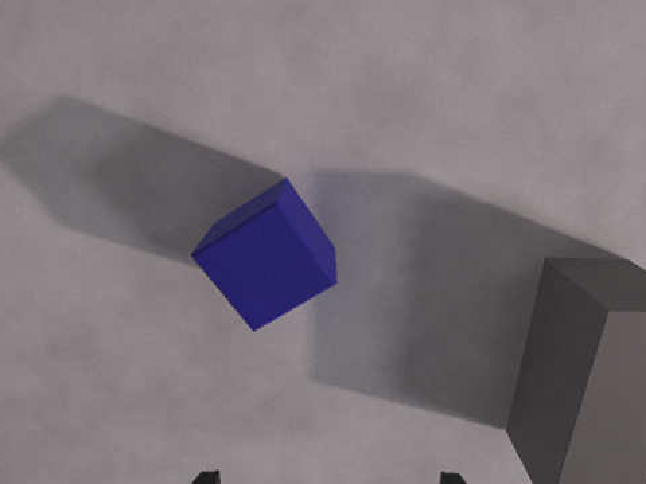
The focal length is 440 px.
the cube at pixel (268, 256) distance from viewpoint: 184 mm
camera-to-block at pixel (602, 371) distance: 190 mm
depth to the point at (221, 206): 222 mm
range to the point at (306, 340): 250 mm
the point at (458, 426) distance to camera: 273 mm
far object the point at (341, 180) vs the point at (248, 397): The point at (248, 397)
